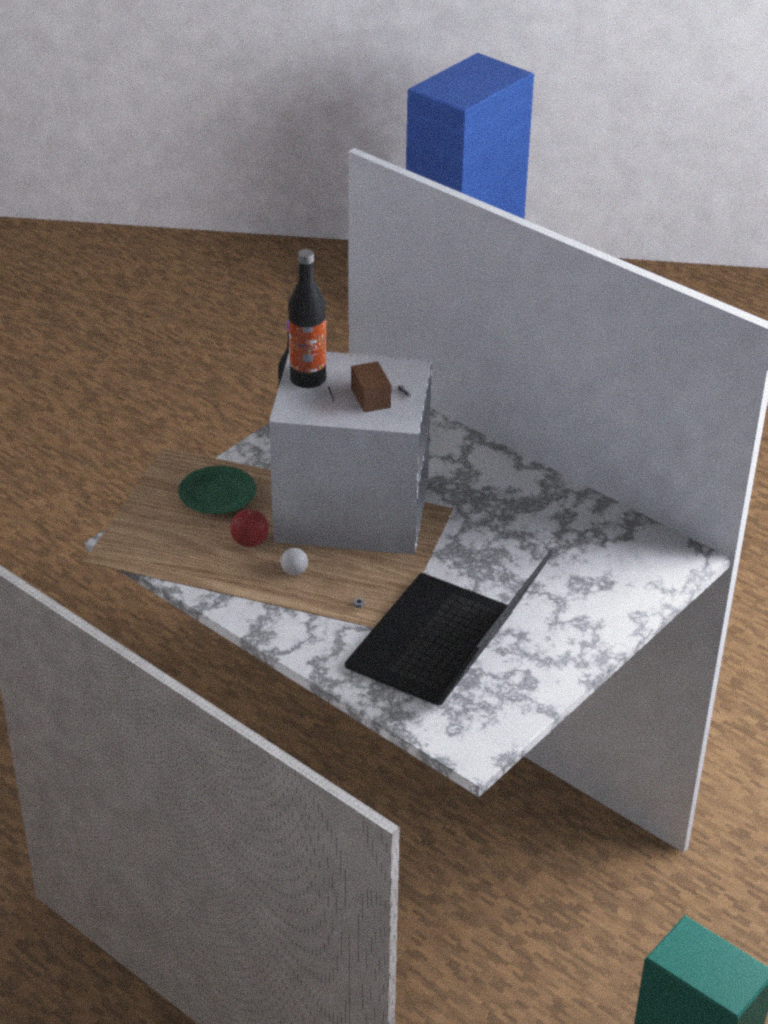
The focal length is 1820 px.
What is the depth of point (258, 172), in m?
6.56
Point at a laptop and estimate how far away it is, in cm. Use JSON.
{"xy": [432, 636], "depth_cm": 364.0}
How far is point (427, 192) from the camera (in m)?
3.93
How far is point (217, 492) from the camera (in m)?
4.00
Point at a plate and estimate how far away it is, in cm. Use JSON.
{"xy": [217, 489], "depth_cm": 401.3}
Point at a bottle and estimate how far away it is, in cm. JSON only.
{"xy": [307, 327], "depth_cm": 367.9}
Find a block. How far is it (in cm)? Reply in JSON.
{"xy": [371, 386], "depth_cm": 368.1}
